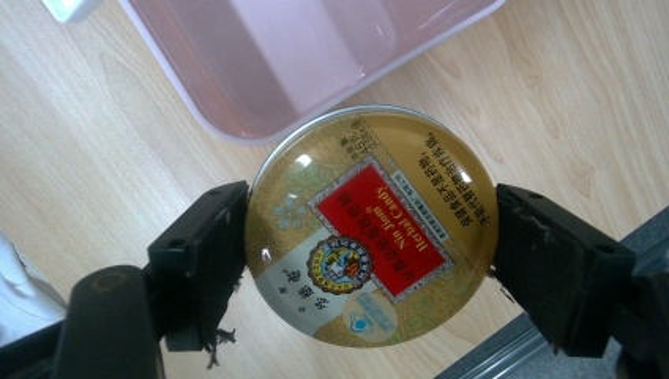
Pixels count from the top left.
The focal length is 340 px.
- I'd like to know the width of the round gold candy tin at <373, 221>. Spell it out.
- seven centimetres
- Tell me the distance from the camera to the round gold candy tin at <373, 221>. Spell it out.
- nine centimetres
